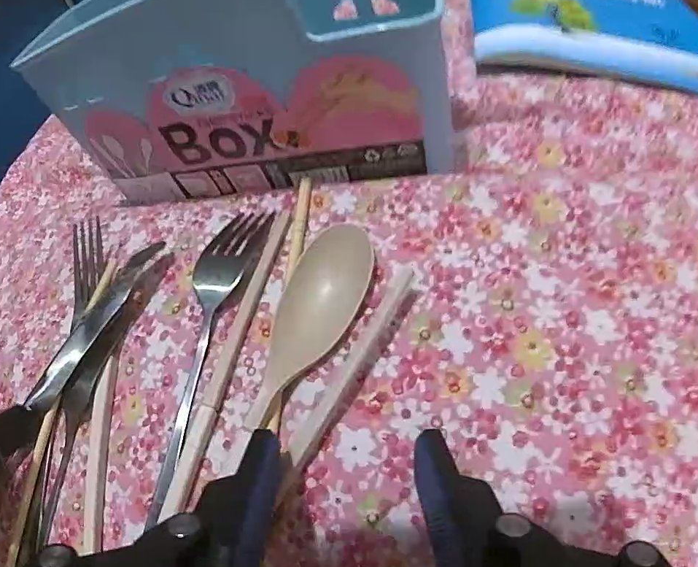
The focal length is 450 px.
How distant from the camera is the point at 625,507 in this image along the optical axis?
0.323ft

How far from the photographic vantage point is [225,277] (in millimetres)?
170

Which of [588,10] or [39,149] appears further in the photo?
[39,149]

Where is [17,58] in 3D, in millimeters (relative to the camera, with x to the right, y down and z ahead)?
(-160, -116, 155)

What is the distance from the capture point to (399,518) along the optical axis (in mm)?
115

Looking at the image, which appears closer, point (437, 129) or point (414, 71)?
point (414, 71)

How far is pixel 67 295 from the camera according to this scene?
8.05 inches

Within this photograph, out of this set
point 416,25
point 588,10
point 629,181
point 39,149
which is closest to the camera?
point 416,25

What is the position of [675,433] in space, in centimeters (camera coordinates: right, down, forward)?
(10.0, 4.3, 10.5)

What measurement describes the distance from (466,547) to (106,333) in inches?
6.69

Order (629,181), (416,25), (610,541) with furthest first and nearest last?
1. (629,181)
2. (416,25)
3. (610,541)

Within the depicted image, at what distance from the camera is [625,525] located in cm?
9.6

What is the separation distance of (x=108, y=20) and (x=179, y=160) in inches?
3.12

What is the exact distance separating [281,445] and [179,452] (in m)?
0.039

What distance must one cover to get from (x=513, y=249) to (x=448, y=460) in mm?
86

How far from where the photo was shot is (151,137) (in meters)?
0.183

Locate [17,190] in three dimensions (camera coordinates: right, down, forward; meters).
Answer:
(-0.278, -0.087, 0.297)

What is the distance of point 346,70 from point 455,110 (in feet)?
0.297

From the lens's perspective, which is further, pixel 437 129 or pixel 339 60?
pixel 437 129

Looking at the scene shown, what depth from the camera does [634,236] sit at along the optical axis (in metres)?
0.144

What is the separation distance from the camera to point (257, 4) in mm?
125

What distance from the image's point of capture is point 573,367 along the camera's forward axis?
12.6 centimetres

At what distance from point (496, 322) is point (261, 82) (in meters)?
0.120
